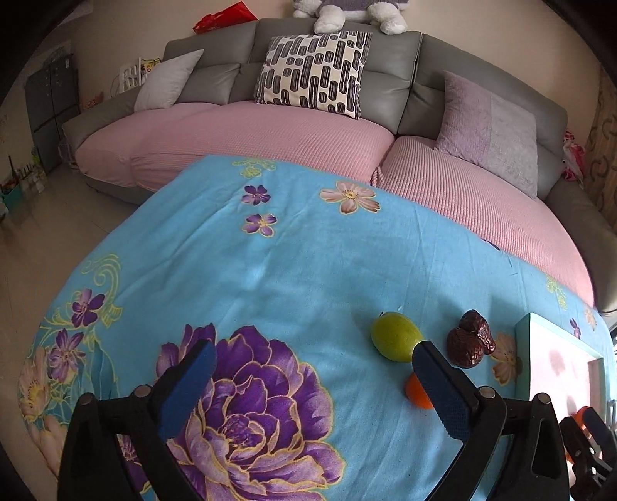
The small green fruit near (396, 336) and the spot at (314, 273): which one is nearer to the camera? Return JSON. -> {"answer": "small green fruit near (396, 336)"}
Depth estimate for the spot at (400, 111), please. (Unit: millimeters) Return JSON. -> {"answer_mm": 704}
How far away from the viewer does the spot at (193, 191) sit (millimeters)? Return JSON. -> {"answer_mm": 304}
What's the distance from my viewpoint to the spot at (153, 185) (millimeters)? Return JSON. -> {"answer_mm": 571}
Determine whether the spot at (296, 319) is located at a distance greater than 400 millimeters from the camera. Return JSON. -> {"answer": false}
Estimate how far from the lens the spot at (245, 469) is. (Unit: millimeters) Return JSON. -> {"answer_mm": 123}
